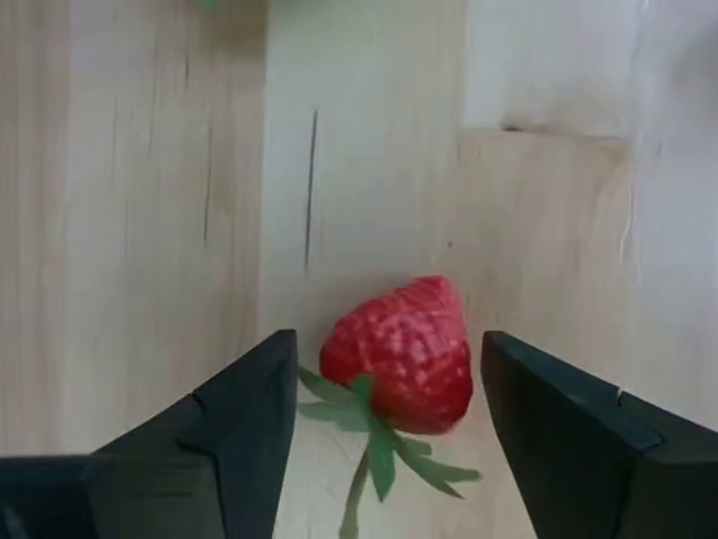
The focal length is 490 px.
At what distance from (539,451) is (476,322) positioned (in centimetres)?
4.1

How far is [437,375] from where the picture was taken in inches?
3.89

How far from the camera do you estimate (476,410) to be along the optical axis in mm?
122

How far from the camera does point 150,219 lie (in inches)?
4.43

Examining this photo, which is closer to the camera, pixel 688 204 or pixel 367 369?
pixel 367 369

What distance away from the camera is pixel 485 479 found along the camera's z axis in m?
0.122

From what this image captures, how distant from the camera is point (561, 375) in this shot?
82 mm

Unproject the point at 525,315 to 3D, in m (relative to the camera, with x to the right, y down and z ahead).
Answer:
(0.041, 0.011, 0.120)

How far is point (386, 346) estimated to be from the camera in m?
0.100

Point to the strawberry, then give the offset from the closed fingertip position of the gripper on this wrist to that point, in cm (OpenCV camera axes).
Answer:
(401, 355), offset (-0.2, -0.1, -1.0)

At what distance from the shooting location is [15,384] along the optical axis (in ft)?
0.370

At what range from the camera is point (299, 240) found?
11.6cm

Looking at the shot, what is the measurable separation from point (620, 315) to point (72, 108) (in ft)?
0.459

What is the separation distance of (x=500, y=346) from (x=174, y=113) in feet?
0.291

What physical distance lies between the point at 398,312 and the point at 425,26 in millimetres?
68

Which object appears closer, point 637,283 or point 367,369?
point 367,369

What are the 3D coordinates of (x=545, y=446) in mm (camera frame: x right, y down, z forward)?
(31, 29, 80)
